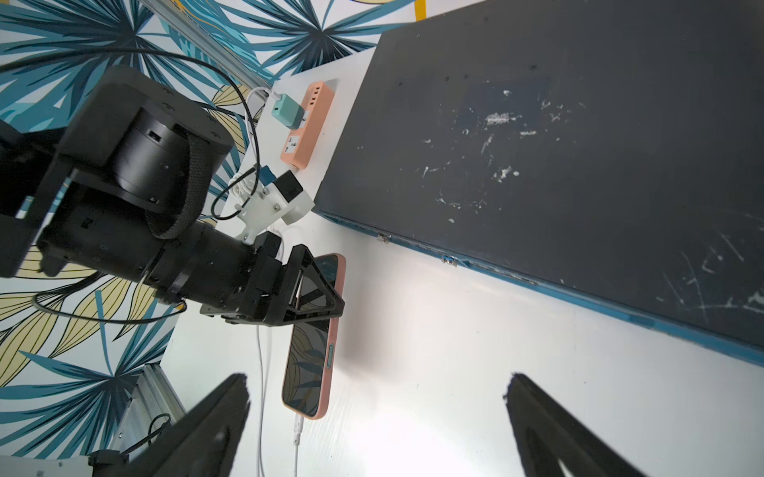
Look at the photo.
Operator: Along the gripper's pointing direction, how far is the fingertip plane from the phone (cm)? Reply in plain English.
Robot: In the pointing direction, the distance still to close between the jaws and the phone is 10.8 cm.
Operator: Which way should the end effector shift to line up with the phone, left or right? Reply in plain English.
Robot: Compared with the jaws, the phone is off to the left.
